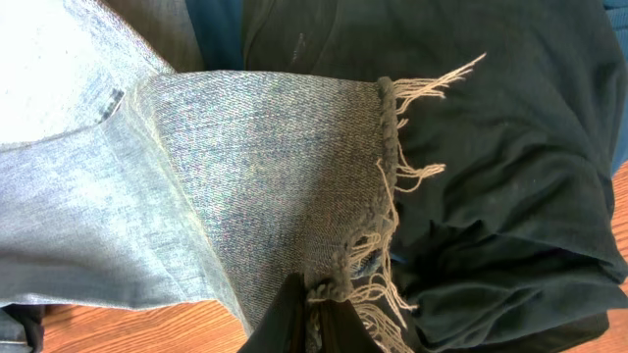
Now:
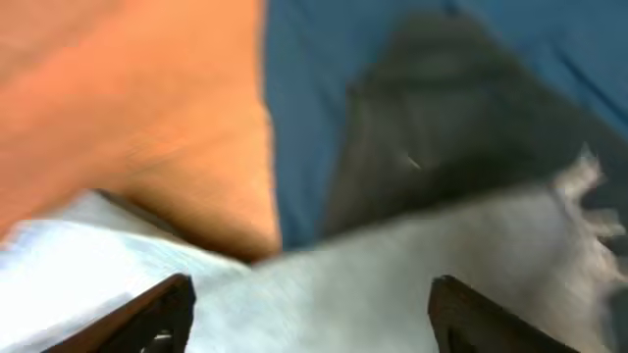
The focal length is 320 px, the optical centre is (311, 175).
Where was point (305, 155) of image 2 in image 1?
out of view
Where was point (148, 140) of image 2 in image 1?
out of view
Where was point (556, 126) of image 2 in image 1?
out of view
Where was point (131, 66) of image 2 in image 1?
out of view
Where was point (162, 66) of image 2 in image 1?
out of view
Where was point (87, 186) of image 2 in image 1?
out of view
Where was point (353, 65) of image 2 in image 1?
out of view
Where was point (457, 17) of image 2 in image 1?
out of view
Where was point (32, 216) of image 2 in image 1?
out of view
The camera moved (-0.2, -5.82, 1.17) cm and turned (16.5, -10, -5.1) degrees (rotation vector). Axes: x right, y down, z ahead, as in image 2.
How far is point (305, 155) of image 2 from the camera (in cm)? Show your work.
Same point in image 1: out of view, so can't triangulate
Depth by eye: about 22.9 cm
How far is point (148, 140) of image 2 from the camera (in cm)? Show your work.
Same point in image 1: out of view, so can't triangulate
Depth by eye: about 29.9 cm
